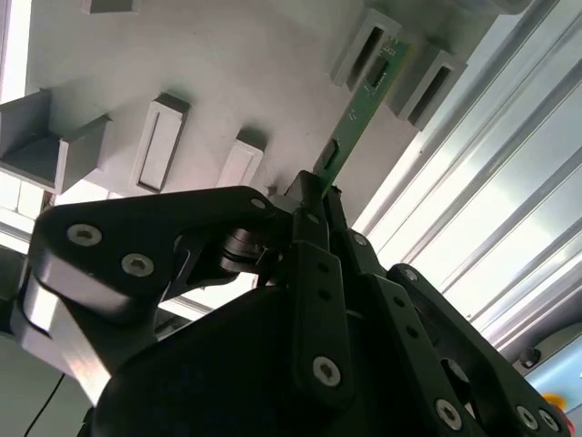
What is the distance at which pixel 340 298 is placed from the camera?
8.5 centimetres

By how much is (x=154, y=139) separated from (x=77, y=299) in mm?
149

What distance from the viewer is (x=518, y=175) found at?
22.1cm

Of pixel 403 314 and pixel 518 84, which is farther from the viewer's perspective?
pixel 518 84

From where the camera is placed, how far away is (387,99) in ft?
0.630

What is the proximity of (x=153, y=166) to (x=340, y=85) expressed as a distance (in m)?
0.115

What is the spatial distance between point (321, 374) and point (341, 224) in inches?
3.05

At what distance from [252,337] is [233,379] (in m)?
0.011

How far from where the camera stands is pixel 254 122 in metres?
0.201

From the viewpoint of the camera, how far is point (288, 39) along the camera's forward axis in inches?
7.07

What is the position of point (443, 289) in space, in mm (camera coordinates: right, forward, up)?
(117, 273, -55)

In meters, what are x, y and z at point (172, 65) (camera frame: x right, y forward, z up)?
(-0.061, 0.187, 0.079)

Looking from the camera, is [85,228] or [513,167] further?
[513,167]

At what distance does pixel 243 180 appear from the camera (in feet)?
0.692

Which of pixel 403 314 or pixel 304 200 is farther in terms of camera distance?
pixel 304 200

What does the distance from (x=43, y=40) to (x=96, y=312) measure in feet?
0.604

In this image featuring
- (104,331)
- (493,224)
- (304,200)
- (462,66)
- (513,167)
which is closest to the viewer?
(104,331)

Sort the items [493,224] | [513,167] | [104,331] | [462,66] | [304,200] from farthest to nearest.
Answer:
[493,224] → [513,167] → [462,66] → [304,200] → [104,331]

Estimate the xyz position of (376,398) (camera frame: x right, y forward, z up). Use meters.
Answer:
(0.017, 0.072, -0.036)

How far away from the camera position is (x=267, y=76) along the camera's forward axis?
0.189 meters

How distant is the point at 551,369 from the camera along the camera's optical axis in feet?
0.845

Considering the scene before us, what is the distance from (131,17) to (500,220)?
0.250 m

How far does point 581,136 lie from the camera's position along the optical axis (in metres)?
0.207
